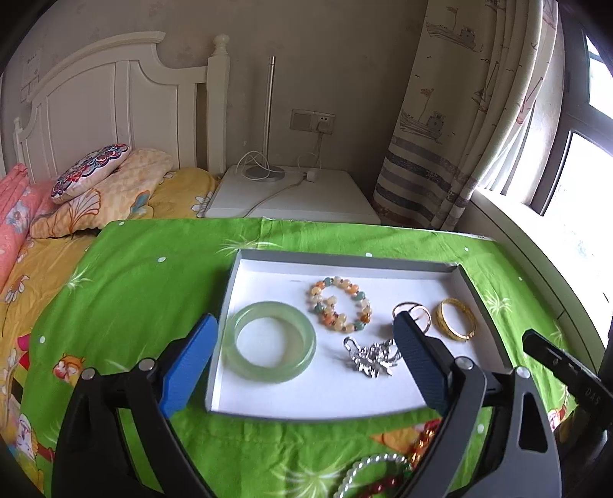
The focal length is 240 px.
Distance of the cloth at x=134, y=276 from the lens? Roughly is fine. Tell me briefly.
Answer:
Looks like 23 cm.
which is deeper pixel x=346, y=217 or the silver brooch at x=369, y=358
Tell me briefly.
Answer:
That would be pixel x=346, y=217.
Tell me the distance between the camera and the white tray at x=267, y=402. Roughly is fine. Tell me briefly.
Answer:
16 cm.
What's the depth of the white nightstand at x=295, y=195 in this frame? Roughly is fine. Tell me briefly.
Answer:
74 cm from the camera.
How far is pixel x=324, y=200 from me, looking through this camera? Roughly is fine. Tell me briefly.
Answer:
74 cm.
From this vantage point, how far off is pixel x=284, y=62? Roughly is fine. Tell me briefly.
Answer:
Its depth is about 68 cm.
